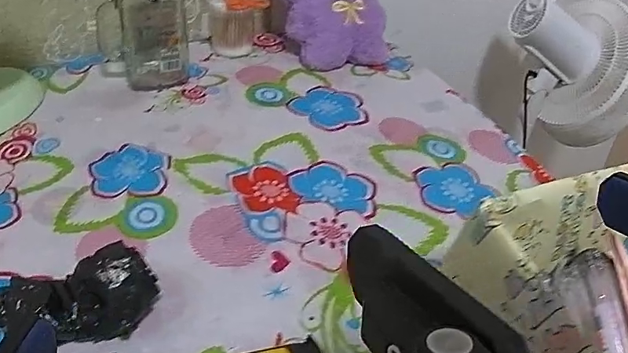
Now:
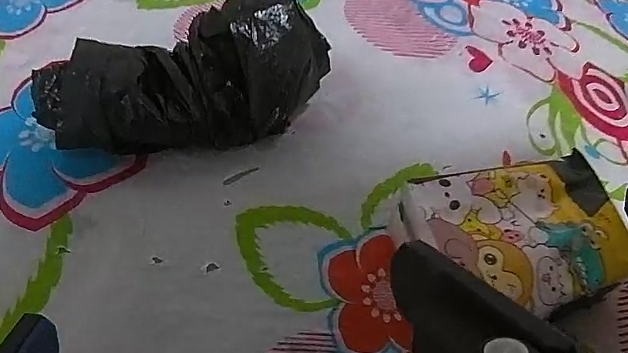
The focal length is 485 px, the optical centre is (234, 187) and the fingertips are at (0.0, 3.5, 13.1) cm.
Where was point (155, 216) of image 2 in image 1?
out of view
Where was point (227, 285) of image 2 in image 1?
out of view
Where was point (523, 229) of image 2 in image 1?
out of view
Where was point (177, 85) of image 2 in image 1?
[67, 307]
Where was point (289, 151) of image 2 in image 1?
[135, 342]
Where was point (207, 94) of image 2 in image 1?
[84, 313]
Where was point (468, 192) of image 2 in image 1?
out of view
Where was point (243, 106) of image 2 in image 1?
[105, 319]
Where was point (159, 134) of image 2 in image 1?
[59, 335]
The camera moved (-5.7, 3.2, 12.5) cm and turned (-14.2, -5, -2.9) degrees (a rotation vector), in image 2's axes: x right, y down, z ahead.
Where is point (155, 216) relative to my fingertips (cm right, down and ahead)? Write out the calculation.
Match in image 1: out of view, so can't triangulate
Estimated depth ≈ 15.9 cm
Right of the camera = (x − centre x) × depth ÷ focal length = (155 − 234) × 15.9 ÷ 485 = -2.6 cm
Down from the camera = (y − centre y) × depth ÷ focal length = (216 − 187) × 15.9 ÷ 485 = 1.0 cm
Offset = (right, down, depth) − fingertips = (-2.6, 1.0, 15.9) − (0.0, 3.5, 13.1) = (-2.6, -2.5, 2.8) cm
If I closed now, would that point be between the fingertips? no
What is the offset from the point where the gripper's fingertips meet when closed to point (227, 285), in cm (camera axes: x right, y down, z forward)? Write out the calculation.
Match in image 1: out of view, so can't triangulate
Estimated depth ≈ 14.2 cm
Right of the camera = (x − centre x) × depth ÷ focal length = (227 − 234) × 14.2 ÷ 485 = -0.2 cm
Down from the camera = (y − centre y) × depth ÷ focal length = (285 − 187) × 14.2 ÷ 485 = 2.9 cm
Offset = (right, down, depth) − fingertips = (-0.2, 2.9, 14.2) − (0.0, 3.5, 13.1) = (-0.2, -0.6, 1.1) cm
If I closed now, would that point be between the fingertips? maybe
